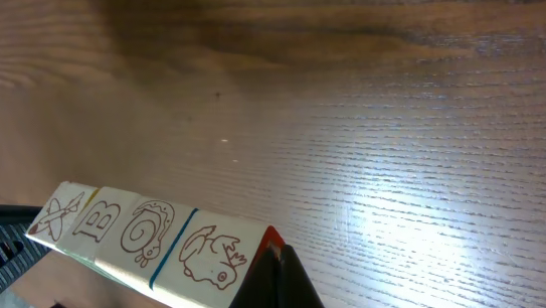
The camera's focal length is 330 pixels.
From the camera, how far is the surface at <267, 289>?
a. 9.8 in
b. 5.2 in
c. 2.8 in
c
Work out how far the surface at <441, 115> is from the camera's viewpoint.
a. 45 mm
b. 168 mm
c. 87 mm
b
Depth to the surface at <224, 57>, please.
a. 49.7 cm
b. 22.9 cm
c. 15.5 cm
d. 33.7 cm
b
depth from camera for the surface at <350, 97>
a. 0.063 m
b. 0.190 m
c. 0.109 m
b
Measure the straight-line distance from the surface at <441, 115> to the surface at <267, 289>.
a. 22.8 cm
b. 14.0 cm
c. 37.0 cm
b
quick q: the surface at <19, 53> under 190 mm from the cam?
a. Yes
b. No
b
